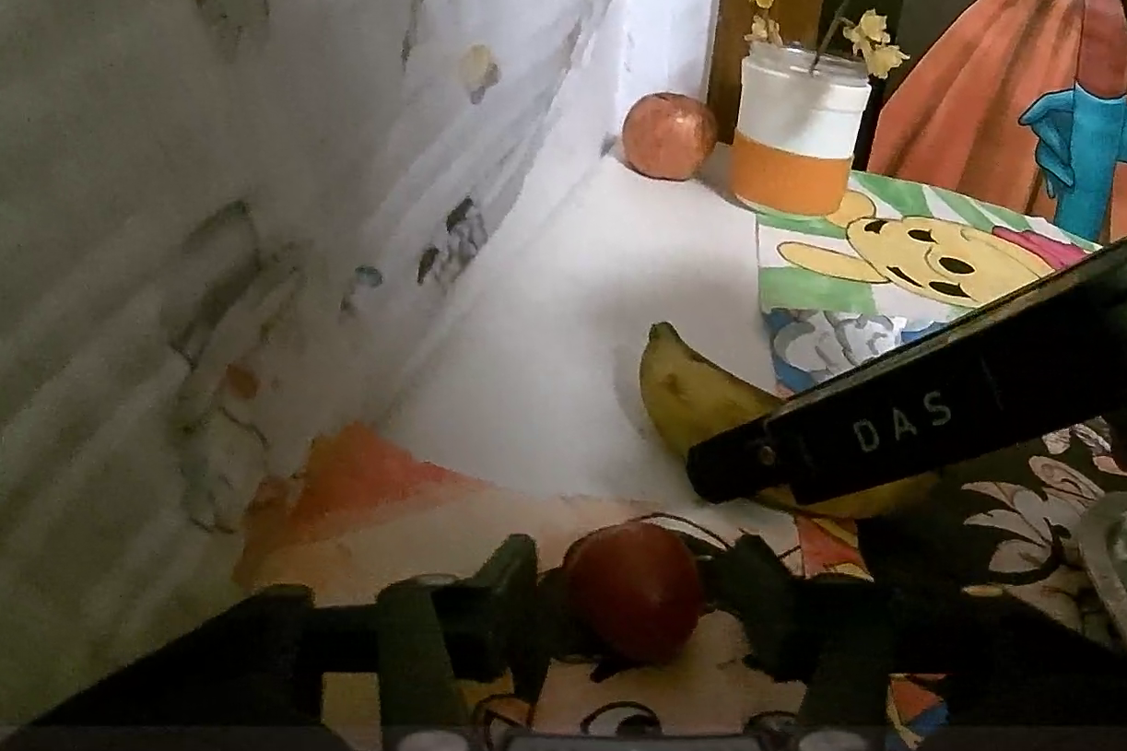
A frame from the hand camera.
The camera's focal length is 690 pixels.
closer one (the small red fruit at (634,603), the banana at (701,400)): small red fruit
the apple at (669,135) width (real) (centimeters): 6.3
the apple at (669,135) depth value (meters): 0.426
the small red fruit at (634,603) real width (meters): 0.034
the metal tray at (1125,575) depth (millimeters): 182
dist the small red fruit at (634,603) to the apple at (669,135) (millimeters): 352
